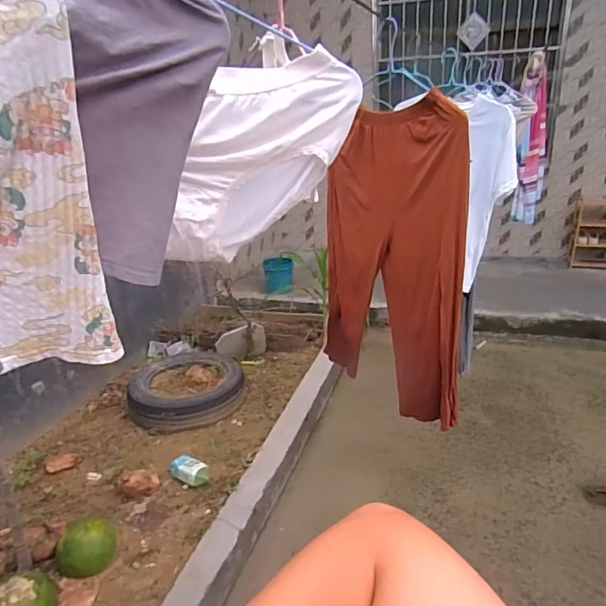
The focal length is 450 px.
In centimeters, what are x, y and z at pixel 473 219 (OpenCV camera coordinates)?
(58.5, -28.4, 150.3)

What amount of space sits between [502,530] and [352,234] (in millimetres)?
1357

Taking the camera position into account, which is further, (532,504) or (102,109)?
(532,504)

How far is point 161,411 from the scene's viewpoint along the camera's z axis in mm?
2462

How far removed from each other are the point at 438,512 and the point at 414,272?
127.0 cm

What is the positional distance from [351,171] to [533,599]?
1505mm

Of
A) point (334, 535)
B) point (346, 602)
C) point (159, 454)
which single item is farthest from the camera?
point (159, 454)

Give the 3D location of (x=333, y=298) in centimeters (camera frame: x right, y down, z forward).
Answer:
(10.3, -1.4, 144.9)

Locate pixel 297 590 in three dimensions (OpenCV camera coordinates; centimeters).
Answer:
(-0.3, 17.1, 26.0)

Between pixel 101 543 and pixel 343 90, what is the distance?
180.9 centimetres

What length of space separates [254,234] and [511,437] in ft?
6.673

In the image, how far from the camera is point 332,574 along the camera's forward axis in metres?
0.264

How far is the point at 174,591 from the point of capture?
1529 millimetres

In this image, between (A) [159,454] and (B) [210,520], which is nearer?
(B) [210,520]

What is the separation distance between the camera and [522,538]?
5.348 feet

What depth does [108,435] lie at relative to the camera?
2.581m

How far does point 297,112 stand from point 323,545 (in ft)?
1.590

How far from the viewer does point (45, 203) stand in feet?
1.207

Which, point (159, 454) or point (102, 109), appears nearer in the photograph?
point (102, 109)

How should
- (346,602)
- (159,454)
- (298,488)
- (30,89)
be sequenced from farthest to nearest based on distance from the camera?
(159,454) → (298,488) → (30,89) → (346,602)

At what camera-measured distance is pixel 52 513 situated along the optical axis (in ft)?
6.814

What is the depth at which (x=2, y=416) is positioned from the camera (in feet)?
8.089

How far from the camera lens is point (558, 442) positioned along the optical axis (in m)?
2.035
